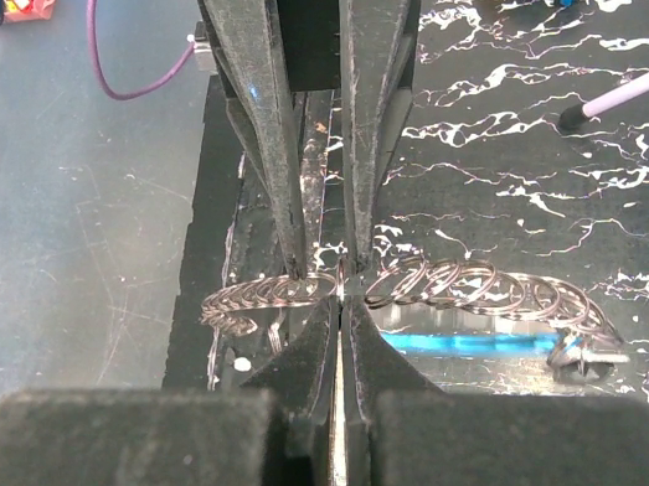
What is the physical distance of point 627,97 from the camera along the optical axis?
1.290 feet

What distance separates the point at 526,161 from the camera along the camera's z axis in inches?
18.16

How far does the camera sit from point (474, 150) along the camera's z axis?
1.571ft

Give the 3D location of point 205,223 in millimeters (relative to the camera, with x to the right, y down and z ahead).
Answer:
(-131, -21, 545)

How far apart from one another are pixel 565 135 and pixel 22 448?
508 millimetres

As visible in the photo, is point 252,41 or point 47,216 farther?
point 47,216

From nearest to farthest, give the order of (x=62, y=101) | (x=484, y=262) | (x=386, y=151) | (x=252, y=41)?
(x=252, y=41), (x=386, y=151), (x=484, y=262), (x=62, y=101)

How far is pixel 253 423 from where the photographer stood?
0.107 ft

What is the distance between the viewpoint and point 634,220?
16.55 inches

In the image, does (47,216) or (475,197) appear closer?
(475,197)

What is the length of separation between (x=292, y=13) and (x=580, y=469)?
14.9cm

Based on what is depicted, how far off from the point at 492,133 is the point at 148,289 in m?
0.401

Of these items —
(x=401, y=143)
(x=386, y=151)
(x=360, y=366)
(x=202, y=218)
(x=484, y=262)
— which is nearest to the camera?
(x=360, y=366)

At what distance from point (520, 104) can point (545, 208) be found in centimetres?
11.2

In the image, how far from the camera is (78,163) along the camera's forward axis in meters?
0.623

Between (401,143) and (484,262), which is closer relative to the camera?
(484,262)

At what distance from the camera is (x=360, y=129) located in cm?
12.3

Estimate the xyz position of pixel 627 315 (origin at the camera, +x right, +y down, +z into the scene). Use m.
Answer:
(0.260, 0.062, 0.403)

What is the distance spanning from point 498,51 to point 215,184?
0.338 metres

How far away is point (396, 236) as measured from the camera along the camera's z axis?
47.9 cm

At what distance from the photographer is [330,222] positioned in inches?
19.86

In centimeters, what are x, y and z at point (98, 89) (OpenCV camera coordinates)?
(-29.5, -20.1, 64.6)

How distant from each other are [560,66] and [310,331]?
480mm
